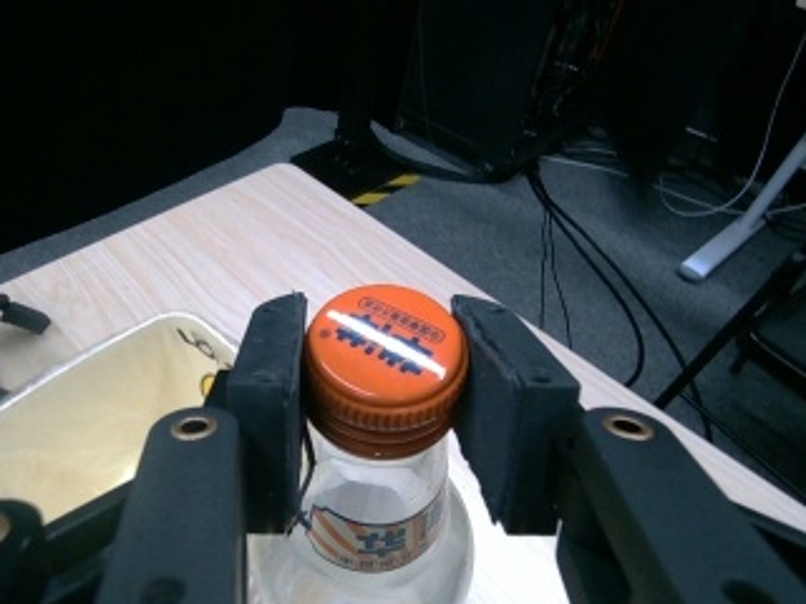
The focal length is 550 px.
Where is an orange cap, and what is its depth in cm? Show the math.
Position in the image: (386, 343)
Endpoints: (386, 285), (386, 456)
Size in pixels = 456 − 285 = 171 px
Real size ≈ 3.0 cm
Depth = focal length × real size ÷ size in pixels = 550 × 3.0 ÷ 171 = 9.6 cm
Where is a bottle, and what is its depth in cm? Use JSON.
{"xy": [379, 547], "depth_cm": 9.6}
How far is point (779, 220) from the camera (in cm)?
176.0
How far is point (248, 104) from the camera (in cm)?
160.0
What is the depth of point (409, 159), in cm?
186.6
